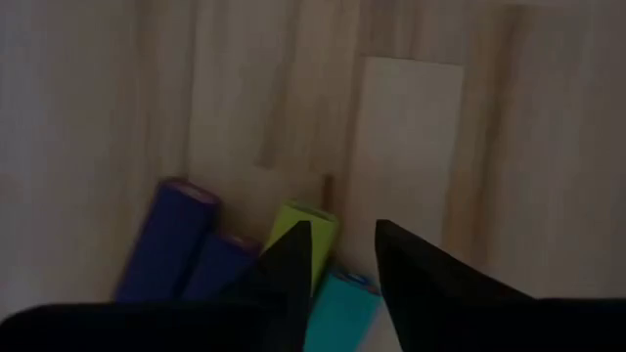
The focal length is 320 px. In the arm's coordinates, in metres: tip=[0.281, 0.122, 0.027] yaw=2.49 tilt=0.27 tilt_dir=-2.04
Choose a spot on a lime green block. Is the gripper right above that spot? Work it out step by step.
Lime green block: at (327, 226)
Where the gripper would land: (342, 217)
Gap right in the picture ≈ -0.006 m
Gap up in the picture ≈ 0.000 m
Picture right, in the arm's axes = (cos(yaw), sin(yaw)) = (cos(2.49), sin(2.49)) = (-0.795, 0.606)
Picture up, in the arm's axes = (-sin(yaw), cos(yaw)) = (-0.606, -0.795)
Move = gap right * picture right + gap up * picture up = -0.006 * (-0.795, 0.606) + 0.000 * (-0.606, -0.795) = (0.005, -0.004) m
Goal = tip + move = (0.281, 0.122) + (0.005, -0.004) = (0.286, 0.118) m
Length of the move = sqrt(0.005^2 + (-0.004)^2) = 0.006 m
Lined up (within 0.02 m)? 0.006 < 0.02, so yes
